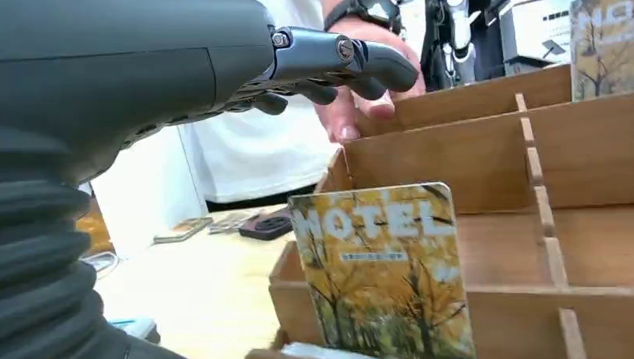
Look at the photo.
What's the distance from my viewpoint to the point at (x=323, y=243) (inches)? Reply in plain English.
4.7 in or so.

Range to the point at (x=302, y=300) (inches)? Reply in plain English.
The point at (x=302, y=300) sits about 5.2 in away.

Please tell me the depth of the point at (x=300, y=125) as seen from the camera. In inches, please. Reply in plain English.
The point at (x=300, y=125) sits about 23.8 in away.

What depth would a depth sensor at the camera report for the point at (x=609, y=10) (inches)? Reply in plain English.
6.6 in from the camera.

